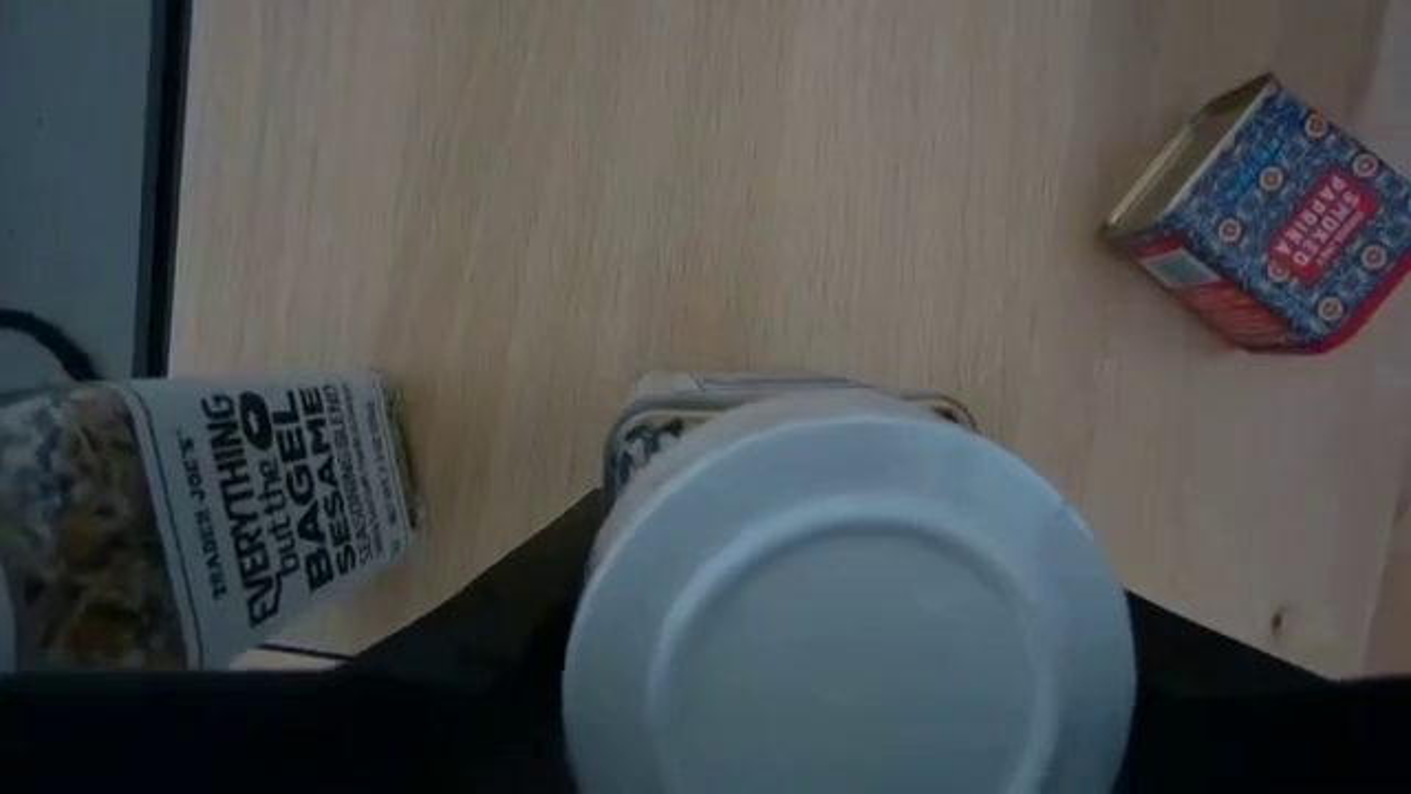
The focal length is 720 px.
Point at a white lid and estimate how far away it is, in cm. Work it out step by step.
Position in the image: (854, 631)
Opposite edges: (584, 593), (1120, 590)
Apparent size = sqrt((1120 - 584)^2 + (593 - 590)^2) = 536 px
Actual size ≈ 4.6 cm
Distance = focal length * actual size / apparent size = 720 * 4.6 / 536 = 6.2 cm
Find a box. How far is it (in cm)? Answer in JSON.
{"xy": [1262, 219], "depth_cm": 24.8}
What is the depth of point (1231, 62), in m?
0.286
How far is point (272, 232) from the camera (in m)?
0.159
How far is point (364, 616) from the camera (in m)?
0.160
